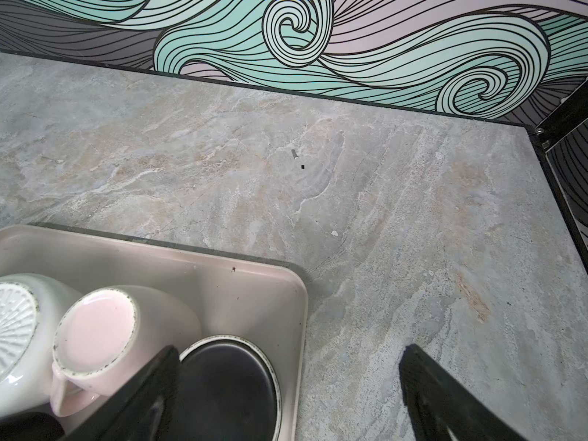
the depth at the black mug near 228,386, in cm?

In this image, the depth of the black mug near 228,386 is roughly 15.6 cm.

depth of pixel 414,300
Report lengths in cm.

From the lens, pixel 414,300 is about 28.9 cm away.

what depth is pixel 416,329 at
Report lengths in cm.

Along the camera's viewing axis, pixel 416,329 is 27.5 cm out.

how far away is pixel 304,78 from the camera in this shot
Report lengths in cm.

Pixel 304,78 sits 46.4 cm from the camera.

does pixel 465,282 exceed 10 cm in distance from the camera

yes

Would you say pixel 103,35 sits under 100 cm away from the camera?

yes

